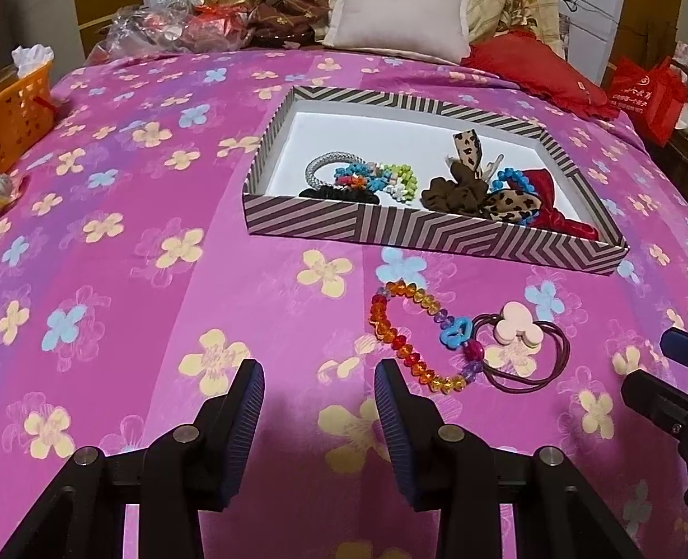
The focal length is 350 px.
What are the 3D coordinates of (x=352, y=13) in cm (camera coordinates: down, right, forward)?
(-72.9, 3.9, 73.7)

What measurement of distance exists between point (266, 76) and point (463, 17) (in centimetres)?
72.6

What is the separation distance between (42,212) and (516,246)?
440 mm

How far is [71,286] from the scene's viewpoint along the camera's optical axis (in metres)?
0.20

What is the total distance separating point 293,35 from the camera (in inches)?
29.14

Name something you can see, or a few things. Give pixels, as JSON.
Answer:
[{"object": "beaded bracelet", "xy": [410, 336]}, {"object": "hair tie", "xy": [525, 352]}]

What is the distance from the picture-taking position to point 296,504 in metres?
0.14

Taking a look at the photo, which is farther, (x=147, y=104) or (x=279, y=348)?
(x=147, y=104)

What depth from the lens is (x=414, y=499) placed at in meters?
0.07

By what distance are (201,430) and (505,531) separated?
162 millimetres

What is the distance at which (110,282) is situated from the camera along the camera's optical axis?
206 millimetres

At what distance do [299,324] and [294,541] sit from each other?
0.399 ft

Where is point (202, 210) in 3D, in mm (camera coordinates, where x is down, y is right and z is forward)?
(-57, -114, 259)

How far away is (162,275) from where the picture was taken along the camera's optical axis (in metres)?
0.21

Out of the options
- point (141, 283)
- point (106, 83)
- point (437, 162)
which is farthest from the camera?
point (106, 83)

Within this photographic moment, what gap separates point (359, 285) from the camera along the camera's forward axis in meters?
0.22

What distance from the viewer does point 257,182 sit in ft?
0.81

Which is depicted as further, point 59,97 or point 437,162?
point 59,97
